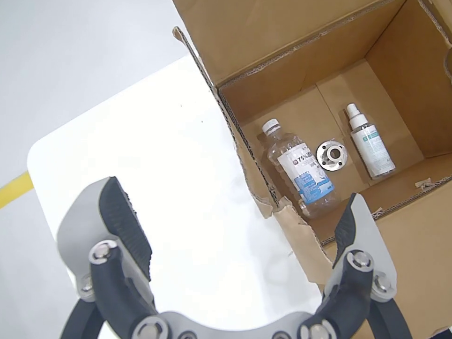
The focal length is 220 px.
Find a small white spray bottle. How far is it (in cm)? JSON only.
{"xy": [369, 143], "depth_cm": 37.9}
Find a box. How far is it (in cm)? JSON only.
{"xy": [300, 26], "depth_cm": 26.0}
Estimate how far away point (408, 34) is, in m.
0.307
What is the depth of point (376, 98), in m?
0.413
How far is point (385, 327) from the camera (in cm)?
7.5
